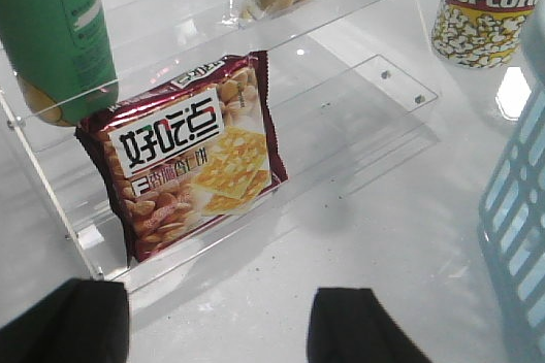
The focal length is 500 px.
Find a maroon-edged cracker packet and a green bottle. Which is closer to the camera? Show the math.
Maroon-edged cracker packet: pixel (184, 155), depth ≈ 35.0 cm
Green bottle: pixel (49, 19), depth ≈ 28.9 cm
Depths: 28.9 < 35.0
Closer to the camera: green bottle
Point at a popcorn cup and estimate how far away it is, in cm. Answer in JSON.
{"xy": [484, 10], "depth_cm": 48.8}
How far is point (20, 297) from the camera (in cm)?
38.6
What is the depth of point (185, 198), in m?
0.368
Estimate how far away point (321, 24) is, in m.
0.425
